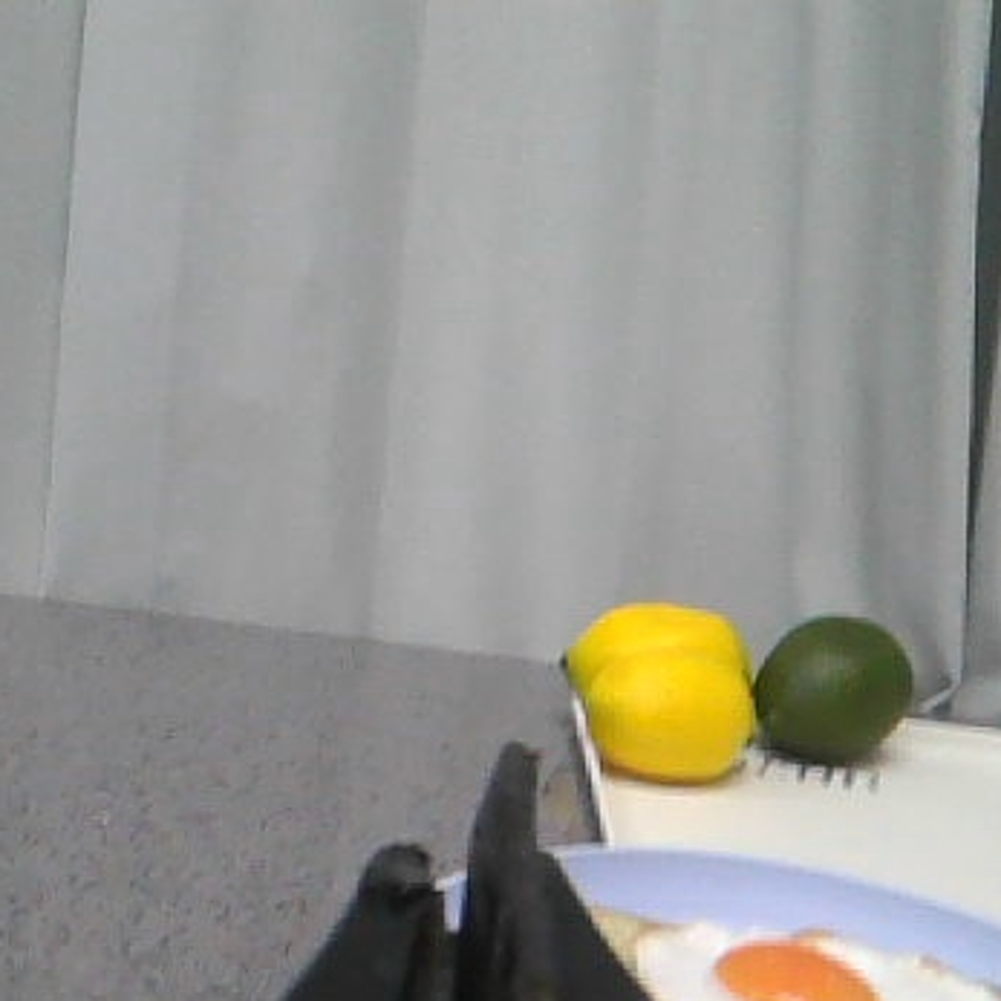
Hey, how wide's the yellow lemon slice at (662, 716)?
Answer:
7.1cm
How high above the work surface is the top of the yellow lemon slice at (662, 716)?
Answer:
4.9cm
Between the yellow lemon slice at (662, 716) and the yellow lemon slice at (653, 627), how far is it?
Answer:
7.7cm
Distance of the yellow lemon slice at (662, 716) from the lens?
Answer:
59.0cm
